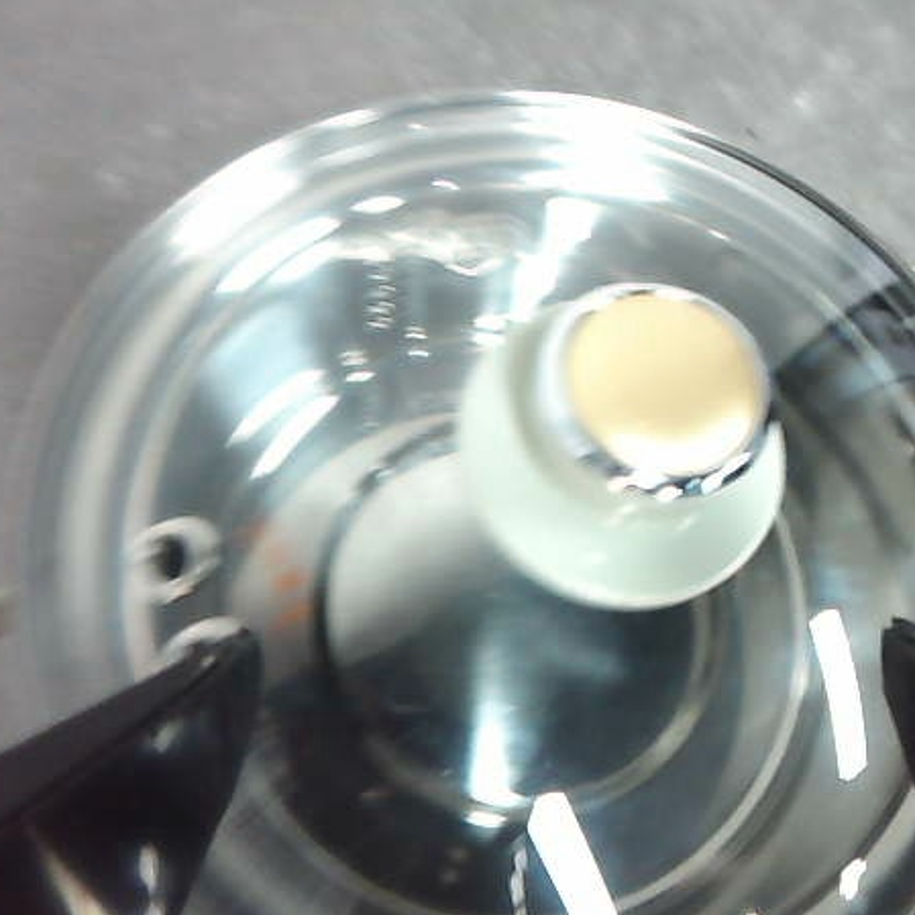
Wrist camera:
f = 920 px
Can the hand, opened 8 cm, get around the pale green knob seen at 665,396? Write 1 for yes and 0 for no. 1
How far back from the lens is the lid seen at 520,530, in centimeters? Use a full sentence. Relative to the camera, the lid seen at 520,530 sits at a depth of 18.0 cm.
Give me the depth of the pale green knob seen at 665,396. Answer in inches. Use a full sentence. The pale green knob seen at 665,396 is at a depth of 6.7 in.
